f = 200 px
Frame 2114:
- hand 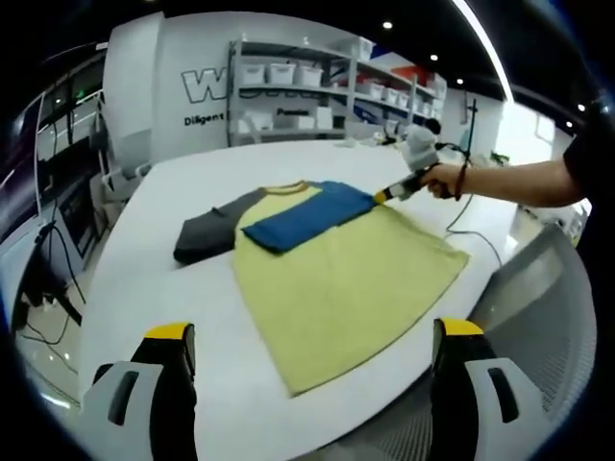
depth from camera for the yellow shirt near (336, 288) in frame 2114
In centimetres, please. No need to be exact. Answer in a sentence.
The scene depth at the yellow shirt near (336, 288) in frame 2114 is 25 cm.
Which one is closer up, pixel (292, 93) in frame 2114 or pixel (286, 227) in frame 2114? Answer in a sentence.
Of pixel (292, 93) in frame 2114 and pixel (286, 227) in frame 2114, the lower depth value goes to pixel (286, 227) in frame 2114.
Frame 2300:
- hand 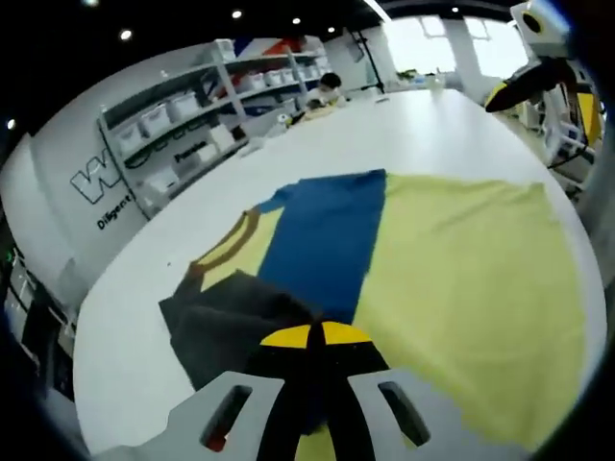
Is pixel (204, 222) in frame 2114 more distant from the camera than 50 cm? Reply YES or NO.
NO.
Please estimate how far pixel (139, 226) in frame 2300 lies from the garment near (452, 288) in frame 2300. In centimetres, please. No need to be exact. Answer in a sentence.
In the real scene, pixel (139, 226) in frame 2300 and the garment near (452, 288) in frame 2300 are separated by 263 cm, point to point.
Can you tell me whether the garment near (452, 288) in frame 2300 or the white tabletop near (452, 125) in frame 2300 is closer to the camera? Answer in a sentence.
When the garment near (452, 288) in frame 2300 and the white tabletop near (452, 125) in frame 2300 are compared by distance to the camera, the closer is the garment.
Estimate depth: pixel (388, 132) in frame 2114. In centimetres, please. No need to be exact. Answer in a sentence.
The depth of pixel (388, 132) in frame 2114 is 308 cm.
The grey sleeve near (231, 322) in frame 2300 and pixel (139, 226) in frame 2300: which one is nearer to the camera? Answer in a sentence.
Comparing the grey sleeve near (231, 322) in frame 2300 and pixel (139, 226) in frame 2300, the smaller distance from the camera belongs to the grey sleeve near (231, 322) in frame 2300.
